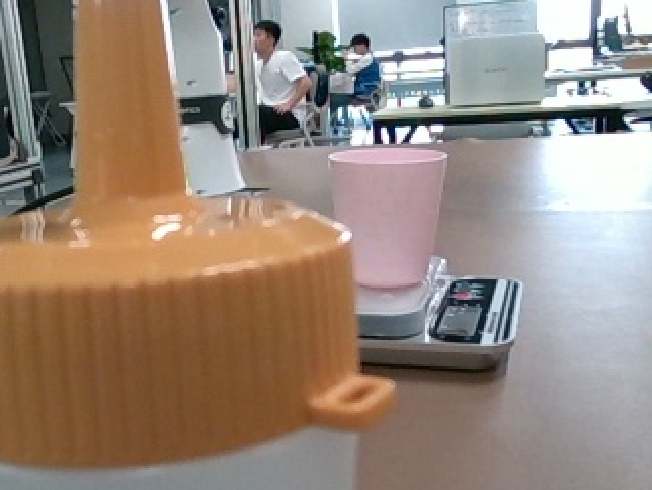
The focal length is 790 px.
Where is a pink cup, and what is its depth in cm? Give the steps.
Position in the image: (385, 189)
Endpoints: (335, 216), (438, 216)
Size in the image = 438 - 335 = 103 px
Actual size ≈ 6.6 cm
Depth = focal length * actual size / size in the image = 790 * 6.6 / 103 = 50.6 cm
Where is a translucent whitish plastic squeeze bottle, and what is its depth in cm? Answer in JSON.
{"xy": [148, 391], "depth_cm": 7.7}
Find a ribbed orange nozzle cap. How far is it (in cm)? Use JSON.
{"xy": [142, 322], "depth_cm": 7.6}
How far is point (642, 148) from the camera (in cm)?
137.7
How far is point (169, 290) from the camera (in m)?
0.077
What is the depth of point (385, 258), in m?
0.506
